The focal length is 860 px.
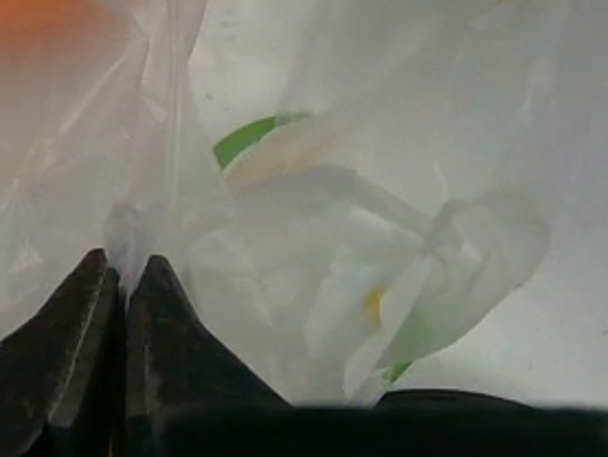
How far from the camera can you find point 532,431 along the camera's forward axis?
0.037 m

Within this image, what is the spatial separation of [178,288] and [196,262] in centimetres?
15.5

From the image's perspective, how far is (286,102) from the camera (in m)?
0.308

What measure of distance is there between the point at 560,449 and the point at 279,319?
250 millimetres

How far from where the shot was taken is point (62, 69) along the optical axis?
27.8 cm

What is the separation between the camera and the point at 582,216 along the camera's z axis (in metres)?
0.339

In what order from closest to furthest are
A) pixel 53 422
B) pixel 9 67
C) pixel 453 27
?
pixel 53 422 → pixel 9 67 → pixel 453 27

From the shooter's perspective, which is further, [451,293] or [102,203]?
[451,293]

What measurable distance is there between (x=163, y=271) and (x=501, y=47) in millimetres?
265

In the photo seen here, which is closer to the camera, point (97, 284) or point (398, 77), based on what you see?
point (97, 284)

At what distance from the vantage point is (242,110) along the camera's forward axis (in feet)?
0.979

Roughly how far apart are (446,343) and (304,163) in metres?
0.079

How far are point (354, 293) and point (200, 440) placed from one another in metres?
0.267

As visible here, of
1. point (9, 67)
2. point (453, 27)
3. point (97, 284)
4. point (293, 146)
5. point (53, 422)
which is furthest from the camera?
point (453, 27)

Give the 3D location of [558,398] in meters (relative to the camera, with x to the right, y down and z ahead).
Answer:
(0.086, 0.058, 0.316)

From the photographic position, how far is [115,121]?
284 mm

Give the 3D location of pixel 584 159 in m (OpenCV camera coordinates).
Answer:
(0.105, -0.027, 0.346)

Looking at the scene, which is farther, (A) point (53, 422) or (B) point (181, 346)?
(B) point (181, 346)

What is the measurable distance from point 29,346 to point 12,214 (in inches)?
6.89

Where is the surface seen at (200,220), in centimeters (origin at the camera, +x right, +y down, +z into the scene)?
(-3.5, -0.3, 28.4)

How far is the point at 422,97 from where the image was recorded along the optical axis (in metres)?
0.339

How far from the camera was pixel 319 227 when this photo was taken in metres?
0.300

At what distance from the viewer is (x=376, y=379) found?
29.1cm
